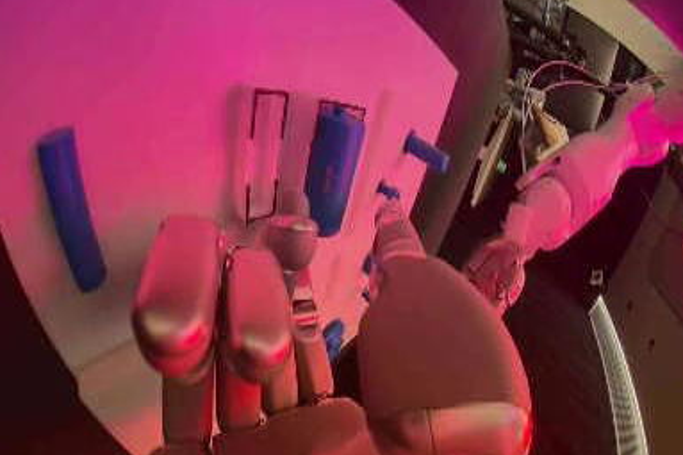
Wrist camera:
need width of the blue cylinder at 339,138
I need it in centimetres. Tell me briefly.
I'd put it at 2.7 cm.
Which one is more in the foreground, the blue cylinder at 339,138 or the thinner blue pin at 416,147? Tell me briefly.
The blue cylinder is closer.
